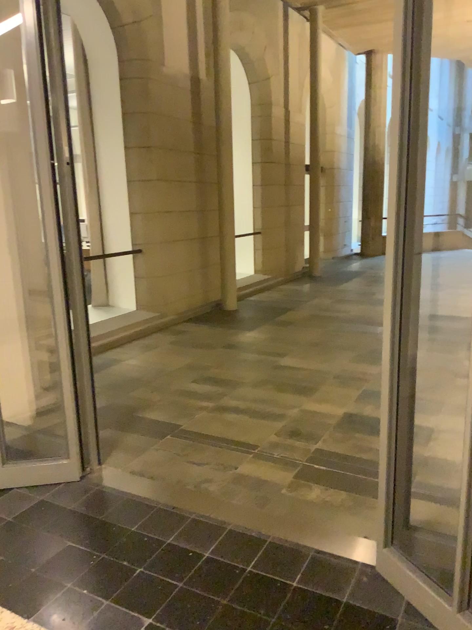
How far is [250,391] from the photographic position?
4105mm

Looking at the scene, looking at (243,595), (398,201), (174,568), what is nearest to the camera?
(398,201)

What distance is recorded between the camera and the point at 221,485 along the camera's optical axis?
2.77 metres

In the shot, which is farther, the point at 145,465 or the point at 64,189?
the point at 145,465

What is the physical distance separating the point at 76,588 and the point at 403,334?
1601 mm

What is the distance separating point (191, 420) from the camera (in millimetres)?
3588

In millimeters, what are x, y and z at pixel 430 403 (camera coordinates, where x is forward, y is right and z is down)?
(3838, 1437, 702)

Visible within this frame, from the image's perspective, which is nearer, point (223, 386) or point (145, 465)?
point (145, 465)

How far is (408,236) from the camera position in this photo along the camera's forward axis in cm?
183

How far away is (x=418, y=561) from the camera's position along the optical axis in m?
2.14

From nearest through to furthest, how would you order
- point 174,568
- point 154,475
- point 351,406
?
point 174,568 → point 154,475 → point 351,406

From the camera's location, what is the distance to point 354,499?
2619 mm

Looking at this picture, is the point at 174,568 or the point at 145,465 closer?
the point at 174,568

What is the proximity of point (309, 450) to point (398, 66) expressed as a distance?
219 cm

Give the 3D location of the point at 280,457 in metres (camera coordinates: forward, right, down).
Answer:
(3.05, 0.26, 0.88)

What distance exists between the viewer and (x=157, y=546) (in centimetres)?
229

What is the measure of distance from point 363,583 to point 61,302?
73.8 inches

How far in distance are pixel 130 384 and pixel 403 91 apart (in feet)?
10.9

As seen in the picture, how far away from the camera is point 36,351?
3707 mm

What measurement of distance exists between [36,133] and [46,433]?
189cm

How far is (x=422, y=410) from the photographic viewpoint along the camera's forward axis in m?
3.73

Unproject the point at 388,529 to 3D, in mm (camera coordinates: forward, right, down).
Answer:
(2145, 631, 908)

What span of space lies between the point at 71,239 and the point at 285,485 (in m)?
1.69
